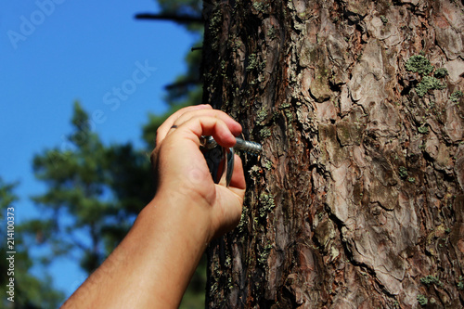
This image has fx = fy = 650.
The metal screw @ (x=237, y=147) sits 59.5 cm from the camera.
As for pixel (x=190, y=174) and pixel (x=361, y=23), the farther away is pixel (x=361, y=23).
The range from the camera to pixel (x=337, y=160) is 58.6 cm.
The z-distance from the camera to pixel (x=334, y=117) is 59.9 cm.
